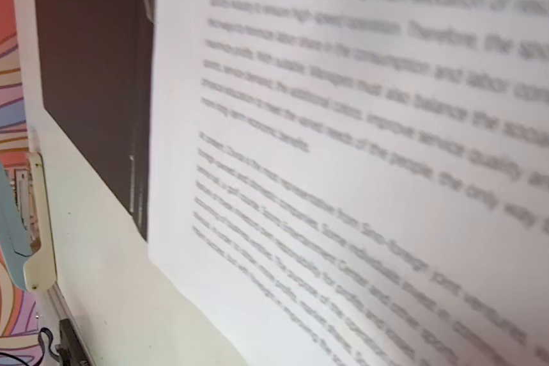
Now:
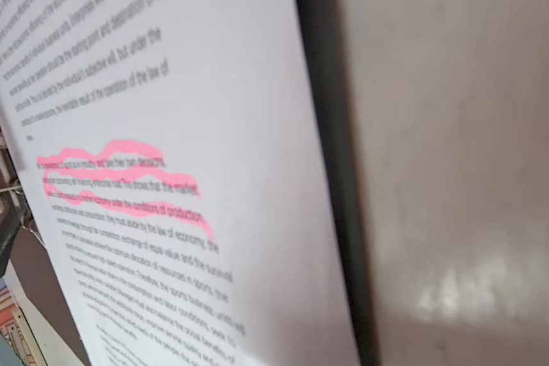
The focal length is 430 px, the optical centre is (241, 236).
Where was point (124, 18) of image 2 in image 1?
out of view
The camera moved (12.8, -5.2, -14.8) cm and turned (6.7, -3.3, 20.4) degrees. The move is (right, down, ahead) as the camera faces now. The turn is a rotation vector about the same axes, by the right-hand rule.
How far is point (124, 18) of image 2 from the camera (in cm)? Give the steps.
Match in image 1: out of view, so can't triangulate
Depth ~ 9.0 cm
